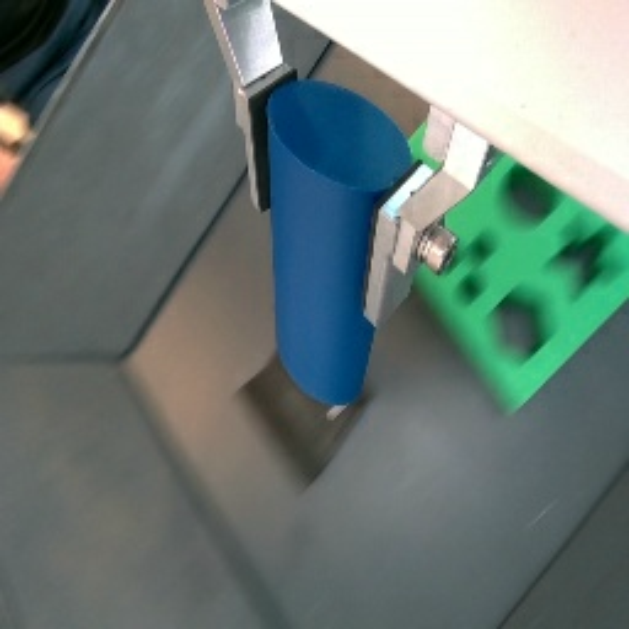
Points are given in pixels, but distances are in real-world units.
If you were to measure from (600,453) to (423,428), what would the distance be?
0.549 ft

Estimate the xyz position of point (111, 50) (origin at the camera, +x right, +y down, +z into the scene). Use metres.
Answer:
(-0.237, -0.240, 0.460)

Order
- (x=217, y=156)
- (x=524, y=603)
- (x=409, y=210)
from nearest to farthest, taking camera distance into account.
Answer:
(x=409, y=210) → (x=524, y=603) → (x=217, y=156)

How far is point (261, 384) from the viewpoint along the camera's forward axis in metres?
0.480

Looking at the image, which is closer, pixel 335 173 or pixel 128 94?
pixel 335 173

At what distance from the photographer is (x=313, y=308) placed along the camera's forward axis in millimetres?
150

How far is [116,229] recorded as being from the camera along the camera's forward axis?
512 mm

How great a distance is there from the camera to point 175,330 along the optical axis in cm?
54.3

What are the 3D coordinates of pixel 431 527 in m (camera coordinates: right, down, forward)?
(0.134, 0.172, 0.411)

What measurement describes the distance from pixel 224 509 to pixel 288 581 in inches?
4.07

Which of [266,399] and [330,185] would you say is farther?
[266,399]

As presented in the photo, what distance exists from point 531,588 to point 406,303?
0.249 m

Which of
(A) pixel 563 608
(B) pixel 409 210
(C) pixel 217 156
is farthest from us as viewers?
(C) pixel 217 156

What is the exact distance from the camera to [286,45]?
506 mm

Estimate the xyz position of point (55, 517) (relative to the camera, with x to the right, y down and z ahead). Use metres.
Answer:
(-0.294, 0.177, 0.442)

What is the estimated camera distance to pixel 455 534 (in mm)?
403

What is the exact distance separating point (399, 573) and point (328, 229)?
15.04 inches

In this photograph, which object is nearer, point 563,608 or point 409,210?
point 409,210

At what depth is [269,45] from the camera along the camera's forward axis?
0.430ft

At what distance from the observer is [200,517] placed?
482 millimetres

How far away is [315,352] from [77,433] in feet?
1.516

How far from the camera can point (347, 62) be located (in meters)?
0.512
